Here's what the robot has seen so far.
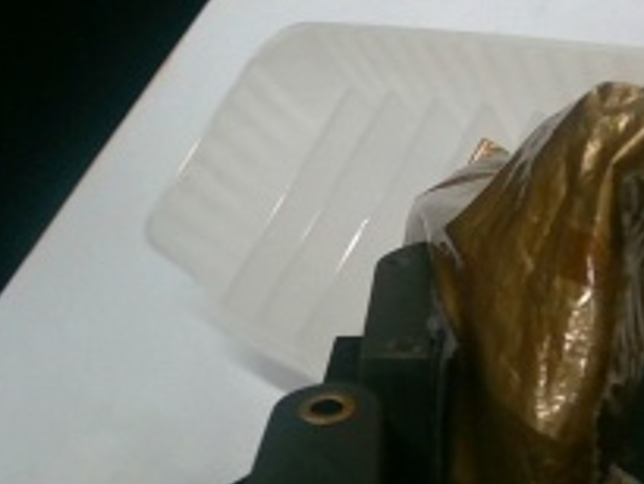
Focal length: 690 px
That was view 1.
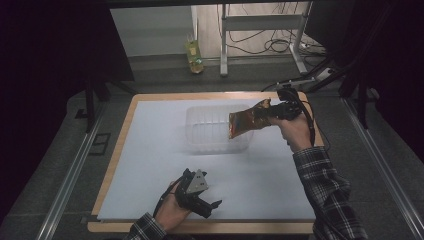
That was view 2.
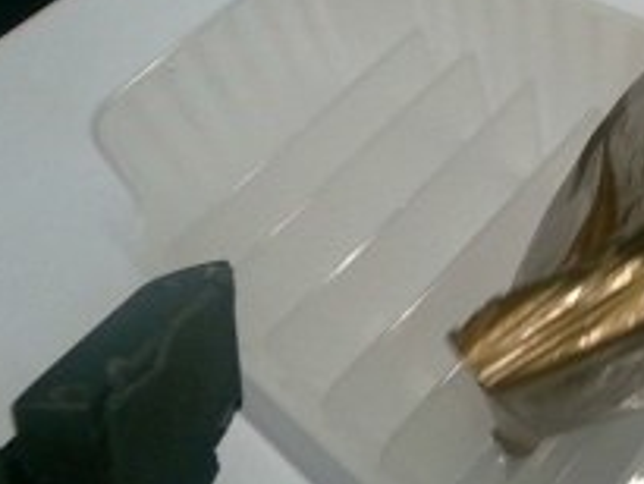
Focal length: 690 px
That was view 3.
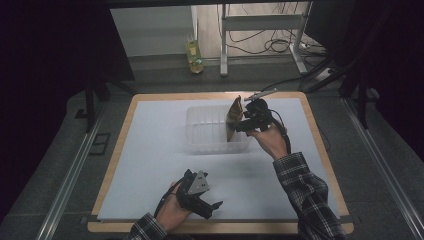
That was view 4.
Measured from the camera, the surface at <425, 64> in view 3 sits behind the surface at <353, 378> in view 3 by 5.5 cm.
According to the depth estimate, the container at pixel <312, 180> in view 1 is 32.6 cm from the camera.
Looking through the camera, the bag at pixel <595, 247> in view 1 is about 7.0 cm away.
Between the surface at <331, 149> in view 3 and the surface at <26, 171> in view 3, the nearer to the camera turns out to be the surface at <331, 149> in view 3.
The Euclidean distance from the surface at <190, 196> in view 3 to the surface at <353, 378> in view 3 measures 9.9 cm.
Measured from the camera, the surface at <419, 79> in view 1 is 31.0 cm away.
